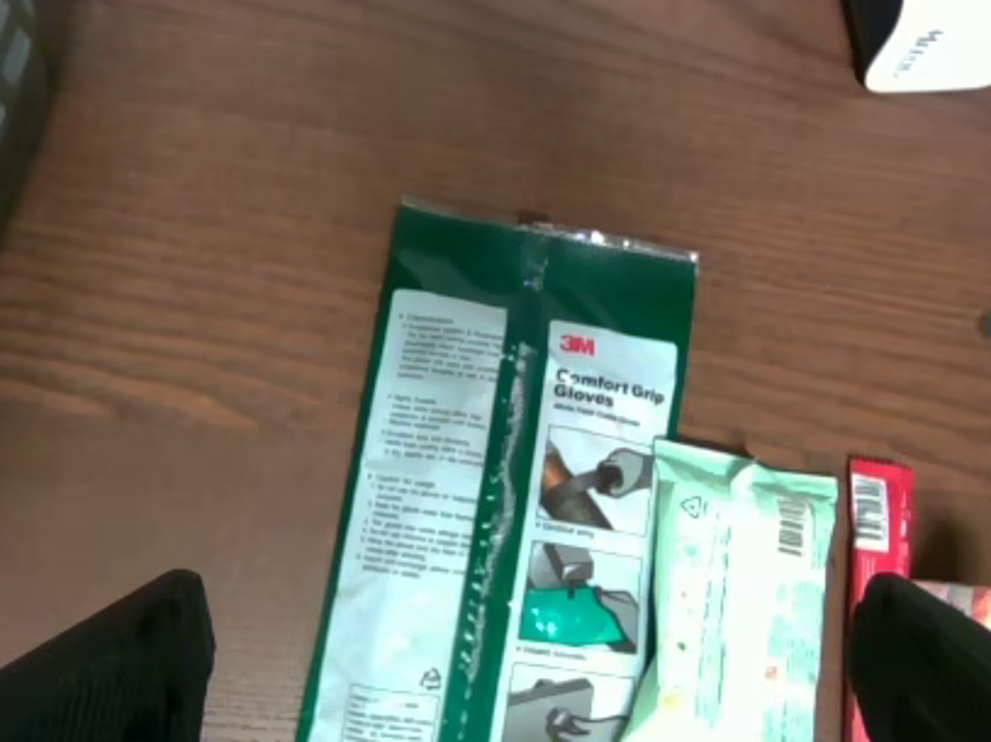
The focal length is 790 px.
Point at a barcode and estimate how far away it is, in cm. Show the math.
Pixel: (872, 519)
Edge pixels: (868, 477), (872, 550)
Size in the image = √((872 − 868)² + (550 − 477)²) = 73 px
Physical size ≈ 3.2 cm
Depth = focal length × physical size ÷ size in the image = 790 × 3.2 ÷ 73 = 34.6 cm
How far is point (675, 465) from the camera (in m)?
0.340
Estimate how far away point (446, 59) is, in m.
0.384
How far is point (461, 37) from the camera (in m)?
0.388
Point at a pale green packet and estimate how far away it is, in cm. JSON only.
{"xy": [743, 521], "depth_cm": 32.8}
